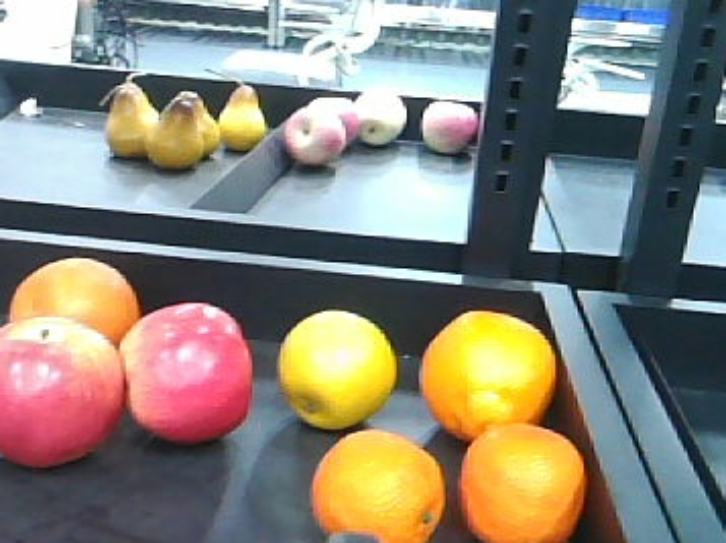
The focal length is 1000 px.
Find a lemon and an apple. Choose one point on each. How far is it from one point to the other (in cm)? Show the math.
Lemon: at (334, 358), depth ≈ 68.5 cm
Apple: at (45, 379), depth ≈ 60.8 cm
Offset across the image ≈ 17.6 cm
Depth offset = 68.5 - 60.8 = 7.7 cm
Total distance = √(offset across the image² + depth offset²) = √(17.6² + 7.7²) = 19.2 cm
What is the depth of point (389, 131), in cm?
152.4
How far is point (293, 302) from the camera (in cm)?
84.9
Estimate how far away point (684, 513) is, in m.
0.528
